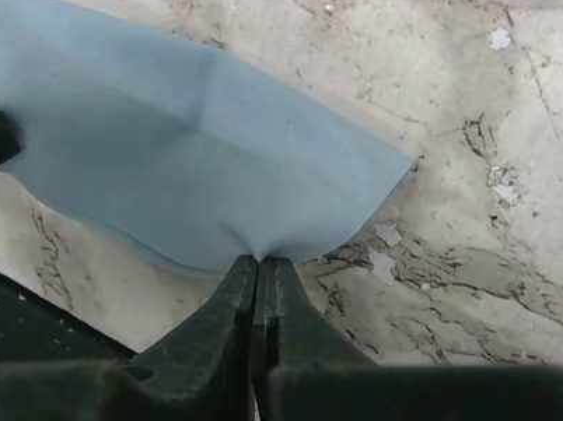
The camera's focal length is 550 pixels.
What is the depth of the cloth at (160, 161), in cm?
16.6
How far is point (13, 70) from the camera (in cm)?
15.2
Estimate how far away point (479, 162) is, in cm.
16.8
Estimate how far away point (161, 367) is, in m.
0.076
